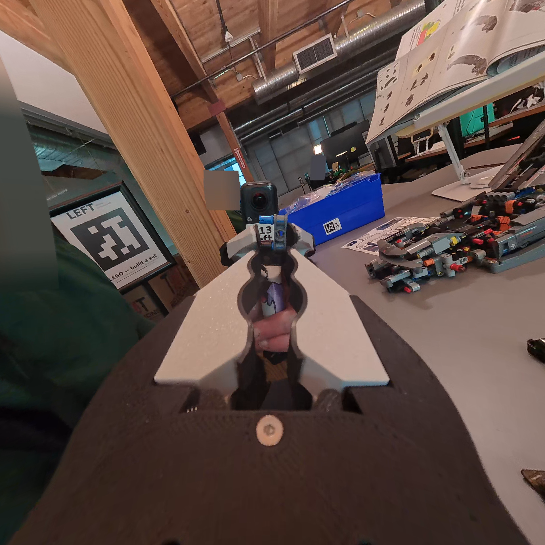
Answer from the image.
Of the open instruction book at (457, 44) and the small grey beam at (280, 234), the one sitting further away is the open instruction book.
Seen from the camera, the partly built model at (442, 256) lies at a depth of 25.4 centimeters.
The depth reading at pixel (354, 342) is 7.4 centimeters.
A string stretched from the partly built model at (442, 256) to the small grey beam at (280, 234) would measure 21.8 centimeters.
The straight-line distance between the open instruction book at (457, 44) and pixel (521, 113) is 184.7 centimeters.
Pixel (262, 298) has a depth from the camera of 22.7 centimeters.
